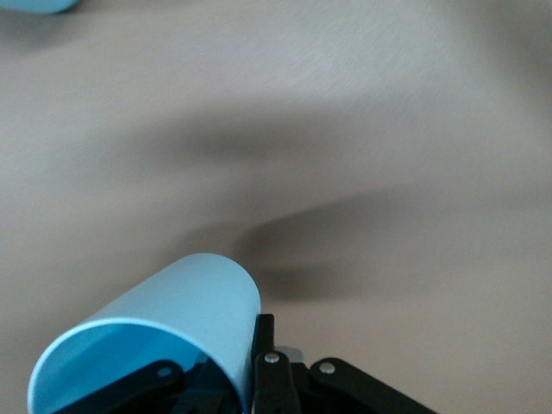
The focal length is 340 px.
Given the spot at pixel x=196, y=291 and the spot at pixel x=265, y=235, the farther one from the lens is the spot at pixel x=265, y=235.
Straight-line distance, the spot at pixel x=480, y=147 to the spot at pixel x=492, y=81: 1.4 inches.
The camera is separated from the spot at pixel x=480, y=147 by 7.4 inches.
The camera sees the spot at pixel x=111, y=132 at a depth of 7.8 inches.
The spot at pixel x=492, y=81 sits 6.9 inches from the camera.
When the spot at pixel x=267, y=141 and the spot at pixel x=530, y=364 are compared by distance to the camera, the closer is the spot at pixel x=267, y=141.
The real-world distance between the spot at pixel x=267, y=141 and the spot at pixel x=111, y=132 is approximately 3.7 inches.
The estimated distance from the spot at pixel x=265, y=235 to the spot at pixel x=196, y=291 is 3.5 inches.
